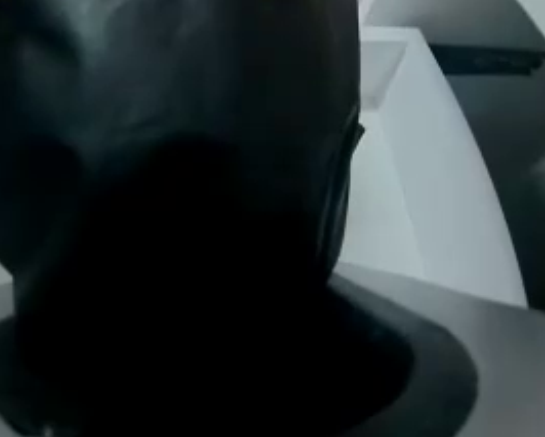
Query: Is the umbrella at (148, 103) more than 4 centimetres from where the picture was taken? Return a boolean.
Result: true
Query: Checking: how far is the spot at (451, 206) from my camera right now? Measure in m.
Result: 0.209 metres
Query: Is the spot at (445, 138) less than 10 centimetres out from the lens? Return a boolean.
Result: false
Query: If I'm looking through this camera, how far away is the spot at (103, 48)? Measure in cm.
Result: 4.9 centimetres
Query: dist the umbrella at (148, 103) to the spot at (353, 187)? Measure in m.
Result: 0.222 metres
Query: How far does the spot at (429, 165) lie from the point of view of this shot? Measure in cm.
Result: 22.6 centimetres
